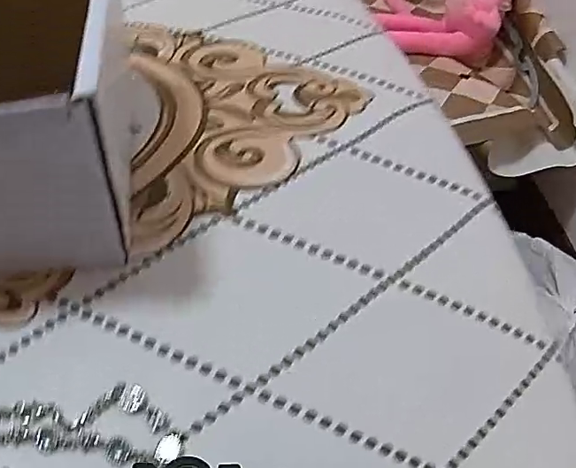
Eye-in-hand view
### I'm trying to tell which is farther from the camera, the spot at pixel column 82, row 301 or the spot at pixel column 552, row 162.
The spot at pixel column 552, row 162

### Please determine whether the table at column 366, row 289 is closer to the camera than the spot at pixel column 375, row 398.
No

### For this image, determine the depth of the spot at pixel column 491, row 248. Use cm.
About 20.1 cm

### Estimate the true distance between the table at column 366, row 289 and the spot at pixel column 34, row 392. Use cm.
About 11.2 cm

